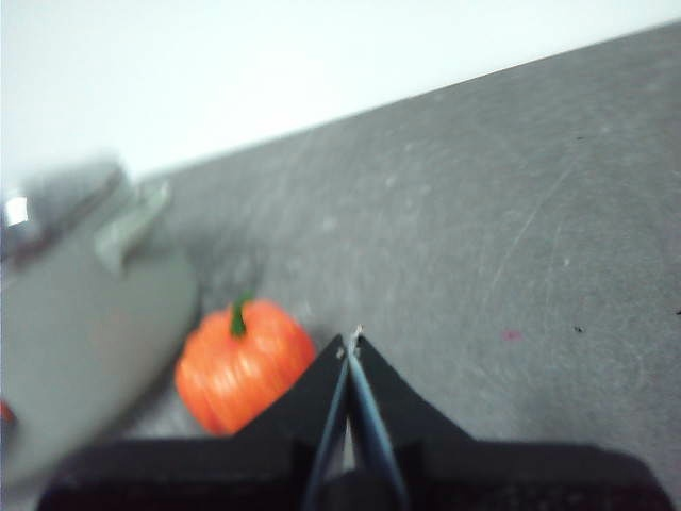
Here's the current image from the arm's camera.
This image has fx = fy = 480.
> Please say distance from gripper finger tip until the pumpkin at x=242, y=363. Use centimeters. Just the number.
15.9
